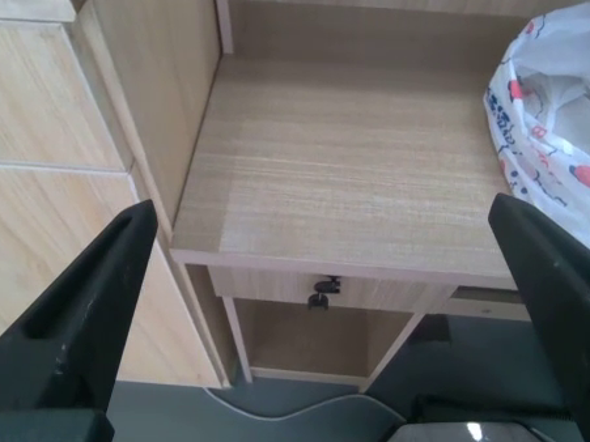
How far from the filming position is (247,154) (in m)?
0.500

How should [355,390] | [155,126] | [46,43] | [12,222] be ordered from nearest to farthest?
[46,43] → [155,126] → [12,222] → [355,390]

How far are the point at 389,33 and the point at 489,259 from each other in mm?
387

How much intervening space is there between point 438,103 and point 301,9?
27.2 centimetres

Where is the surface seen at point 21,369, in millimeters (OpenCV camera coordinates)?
(-47, 25, 71)

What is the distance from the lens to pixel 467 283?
1.443 feet

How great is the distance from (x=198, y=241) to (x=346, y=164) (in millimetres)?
192

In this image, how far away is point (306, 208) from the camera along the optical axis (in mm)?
464

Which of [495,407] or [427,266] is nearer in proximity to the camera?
[427,266]

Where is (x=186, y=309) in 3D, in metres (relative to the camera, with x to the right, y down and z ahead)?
(-0.145, 0.118, 0.566)

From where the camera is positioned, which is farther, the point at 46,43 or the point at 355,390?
the point at 355,390

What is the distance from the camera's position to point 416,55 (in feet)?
2.047

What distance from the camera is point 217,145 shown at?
50.5 centimetres

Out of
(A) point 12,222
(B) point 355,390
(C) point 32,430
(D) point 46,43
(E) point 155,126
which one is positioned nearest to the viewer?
(C) point 32,430

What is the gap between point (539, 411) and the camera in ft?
3.355

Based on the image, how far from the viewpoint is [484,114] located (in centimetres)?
56.2

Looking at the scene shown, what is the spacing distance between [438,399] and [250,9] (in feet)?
3.041

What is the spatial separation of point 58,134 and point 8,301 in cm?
39.2

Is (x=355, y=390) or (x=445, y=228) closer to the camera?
(x=445, y=228)

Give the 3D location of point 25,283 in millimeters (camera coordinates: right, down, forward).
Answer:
(-336, 78, 521)

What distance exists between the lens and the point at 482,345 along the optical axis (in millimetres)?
1103

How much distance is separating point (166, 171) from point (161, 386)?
0.768 metres

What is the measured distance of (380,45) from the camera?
0.633 m
